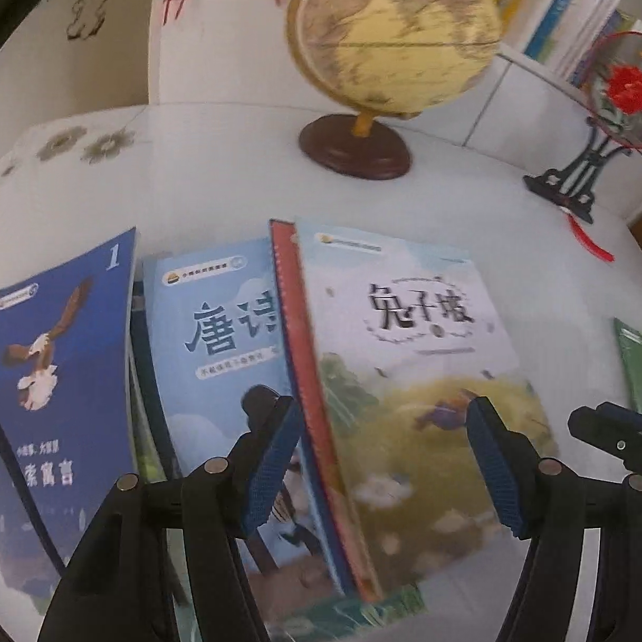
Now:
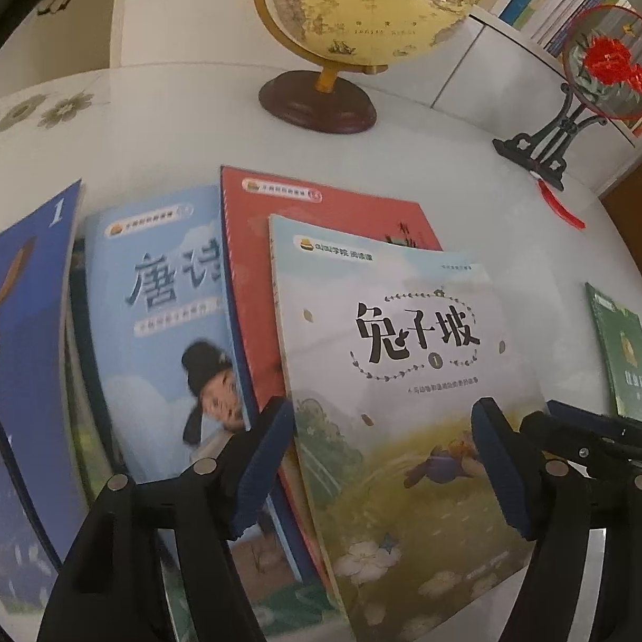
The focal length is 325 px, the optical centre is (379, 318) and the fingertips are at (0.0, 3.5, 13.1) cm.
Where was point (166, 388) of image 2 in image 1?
[226, 426]
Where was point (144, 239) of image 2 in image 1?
[201, 288]
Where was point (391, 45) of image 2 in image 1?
[424, 94]
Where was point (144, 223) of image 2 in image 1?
[200, 273]
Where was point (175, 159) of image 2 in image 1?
[223, 207]
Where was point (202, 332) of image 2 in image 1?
[260, 378]
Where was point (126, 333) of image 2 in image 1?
[188, 376]
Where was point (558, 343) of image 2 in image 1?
[591, 373]
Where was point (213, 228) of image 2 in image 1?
[266, 280]
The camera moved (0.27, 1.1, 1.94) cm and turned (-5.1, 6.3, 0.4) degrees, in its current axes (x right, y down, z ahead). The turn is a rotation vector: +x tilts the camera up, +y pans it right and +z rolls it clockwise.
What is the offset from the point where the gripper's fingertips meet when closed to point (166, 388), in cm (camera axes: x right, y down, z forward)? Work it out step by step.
Match in image 1: (226, 426)
Lens distortion: too large to triangulate
Depth ≈ 11.4 cm
Right of the camera ≈ -9.1 cm
Down from the camera ≈ 3.0 cm
From the fingertips = (right, down, depth) − fingertips = (-9.1, 3.0, 11.4) − (0.0, 3.5, 13.1) = (-9.1, -0.5, -1.7) cm
Would closing now pinch that exact spot? no
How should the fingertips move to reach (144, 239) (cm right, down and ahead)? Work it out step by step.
Match in image 1: (201, 288)
Lens distortion: too large to triangulate
Depth ≈ 13.6 cm
Right of the camera ≈ -12.5 cm
Down from the camera ≈ -4.2 cm
From the fingertips = (right, down, depth) − fingertips = (-12.5, -4.2, 13.6) − (0.0, 3.5, 13.1) = (-12.5, -7.7, 0.5) cm
Would closing now pinch that exact spot? no
